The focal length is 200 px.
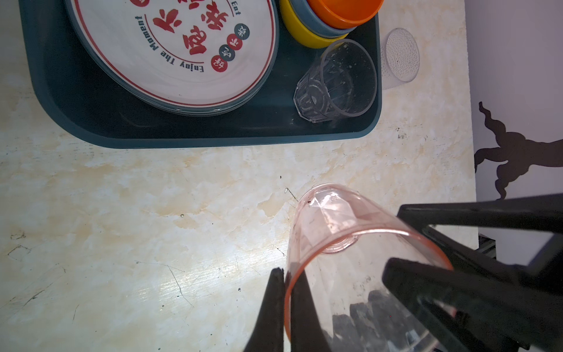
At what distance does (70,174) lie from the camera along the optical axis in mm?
206

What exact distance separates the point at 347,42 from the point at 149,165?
0.270 metres

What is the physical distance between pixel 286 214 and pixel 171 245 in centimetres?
15.6

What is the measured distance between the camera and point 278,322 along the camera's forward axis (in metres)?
0.062

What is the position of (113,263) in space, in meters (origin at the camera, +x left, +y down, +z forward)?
(0.192, 0.101, 0.220)

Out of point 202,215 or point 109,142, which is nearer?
point 109,142

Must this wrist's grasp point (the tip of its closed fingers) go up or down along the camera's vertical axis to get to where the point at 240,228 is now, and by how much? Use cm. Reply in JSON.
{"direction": "down", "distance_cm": 2.8}

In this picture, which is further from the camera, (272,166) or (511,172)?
(511,172)

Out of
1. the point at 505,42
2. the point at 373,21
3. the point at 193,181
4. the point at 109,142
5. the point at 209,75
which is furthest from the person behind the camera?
the point at 505,42

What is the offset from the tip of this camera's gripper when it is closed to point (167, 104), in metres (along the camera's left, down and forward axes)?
(0.118, -0.110, 0.105)

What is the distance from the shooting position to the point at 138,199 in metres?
0.229

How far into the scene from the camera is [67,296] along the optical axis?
206 mm

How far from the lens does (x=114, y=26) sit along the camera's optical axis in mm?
191

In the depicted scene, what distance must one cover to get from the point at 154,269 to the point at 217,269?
7.2 cm

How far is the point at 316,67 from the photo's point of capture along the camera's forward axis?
8.97 inches

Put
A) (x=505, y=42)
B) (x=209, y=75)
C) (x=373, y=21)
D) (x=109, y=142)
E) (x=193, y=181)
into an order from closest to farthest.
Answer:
(x=109, y=142) → (x=209, y=75) → (x=193, y=181) → (x=373, y=21) → (x=505, y=42)

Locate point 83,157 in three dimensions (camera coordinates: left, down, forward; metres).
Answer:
(0.214, -0.010, 0.210)

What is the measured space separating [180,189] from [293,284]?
0.214 metres

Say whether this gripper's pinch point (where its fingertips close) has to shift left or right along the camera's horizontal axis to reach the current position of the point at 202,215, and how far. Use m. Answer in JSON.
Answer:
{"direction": "left", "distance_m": 0.105}

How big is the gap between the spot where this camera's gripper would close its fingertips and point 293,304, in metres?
0.025

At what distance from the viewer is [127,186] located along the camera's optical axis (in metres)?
0.225

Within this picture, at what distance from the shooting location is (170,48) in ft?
0.703

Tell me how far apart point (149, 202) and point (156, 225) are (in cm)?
2.7

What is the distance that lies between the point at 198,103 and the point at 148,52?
0.070 metres

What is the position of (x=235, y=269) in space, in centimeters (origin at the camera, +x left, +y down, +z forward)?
(6.7, 13.2, 27.3)

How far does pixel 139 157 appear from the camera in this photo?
0.229m

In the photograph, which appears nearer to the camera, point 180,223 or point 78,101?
point 78,101
